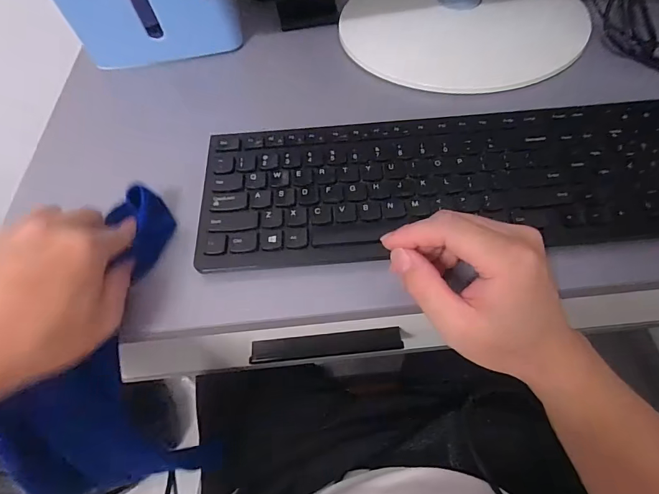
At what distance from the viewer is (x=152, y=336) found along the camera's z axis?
0.999ft

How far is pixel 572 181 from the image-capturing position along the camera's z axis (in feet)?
0.968

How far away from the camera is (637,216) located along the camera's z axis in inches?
10.86

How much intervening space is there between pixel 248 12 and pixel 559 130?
1.188 feet

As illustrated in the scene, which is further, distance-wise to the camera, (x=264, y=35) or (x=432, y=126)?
(x=264, y=35)

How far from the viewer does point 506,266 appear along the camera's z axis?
204 mm

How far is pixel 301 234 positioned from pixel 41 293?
0.158 meters

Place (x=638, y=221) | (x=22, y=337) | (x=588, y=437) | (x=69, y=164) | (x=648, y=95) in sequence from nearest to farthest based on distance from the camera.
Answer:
(x=22, y=337) < (x=588, y=437) < (x=638, y=221) < (x=648, y=95) < (x=69, y=164)

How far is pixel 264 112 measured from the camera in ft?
1.653

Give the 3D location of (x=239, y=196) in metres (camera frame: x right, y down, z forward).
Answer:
(-0.071, -0.041, 0.324)

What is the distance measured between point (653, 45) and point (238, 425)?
610 mm

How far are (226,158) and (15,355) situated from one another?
0.199 m

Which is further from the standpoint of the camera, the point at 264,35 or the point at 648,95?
the point at 264,35

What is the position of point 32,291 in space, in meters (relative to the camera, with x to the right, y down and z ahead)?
(-0.157, 0.024, 0.223)

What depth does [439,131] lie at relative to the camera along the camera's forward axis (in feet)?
1.096

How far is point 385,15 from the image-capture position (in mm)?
458

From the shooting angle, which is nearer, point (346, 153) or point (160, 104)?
point (346, 153)

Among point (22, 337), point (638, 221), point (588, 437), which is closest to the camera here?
point (22, 337)

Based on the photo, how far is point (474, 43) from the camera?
438 mm

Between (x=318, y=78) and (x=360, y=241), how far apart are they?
276mm

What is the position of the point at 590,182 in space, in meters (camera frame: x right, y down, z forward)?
(0.203, -0.050, 0.292)

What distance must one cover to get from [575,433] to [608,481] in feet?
0.111

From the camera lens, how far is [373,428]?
43.6 cm
